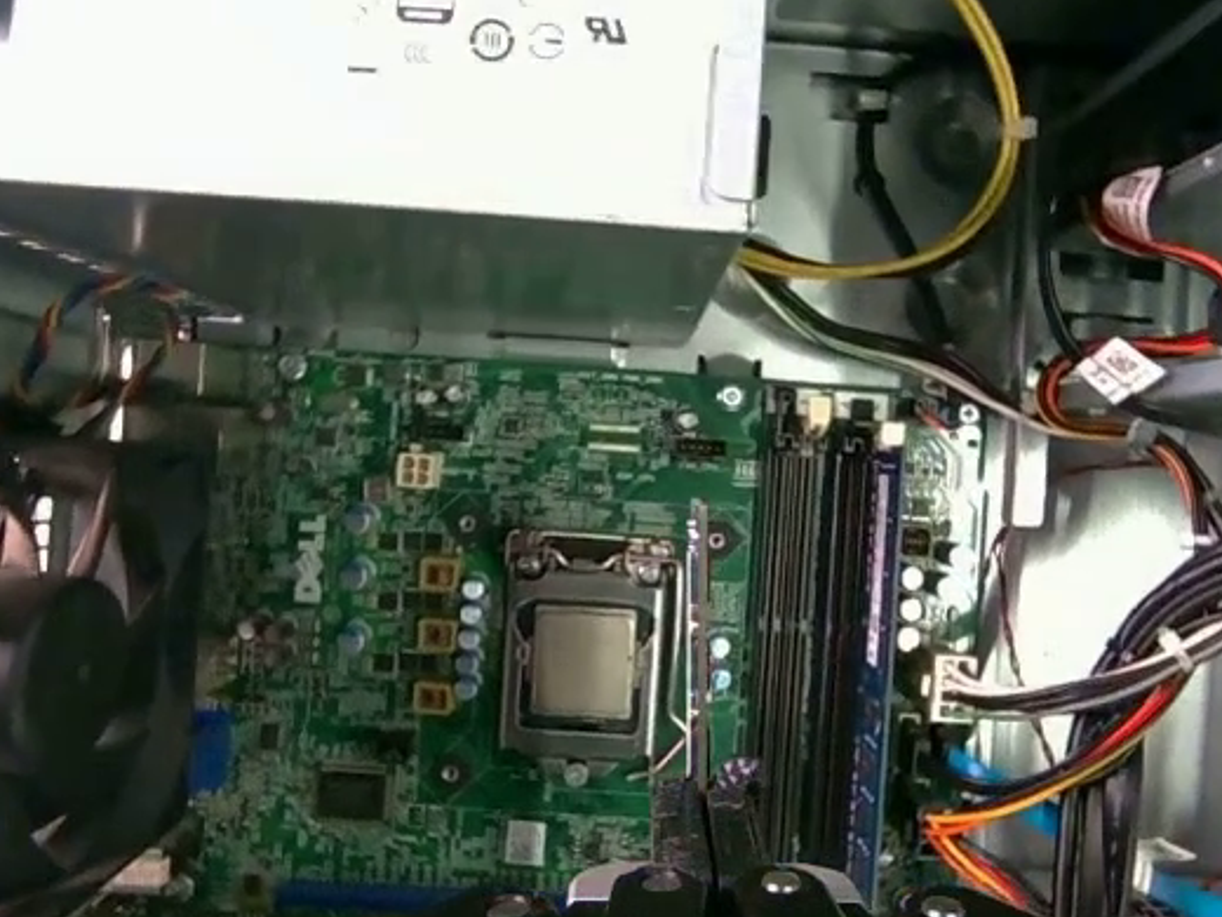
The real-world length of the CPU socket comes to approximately 0.067 m.
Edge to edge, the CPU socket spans 0.044 m.
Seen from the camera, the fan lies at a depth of 0.165 m.
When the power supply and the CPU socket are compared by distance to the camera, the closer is the power supply.
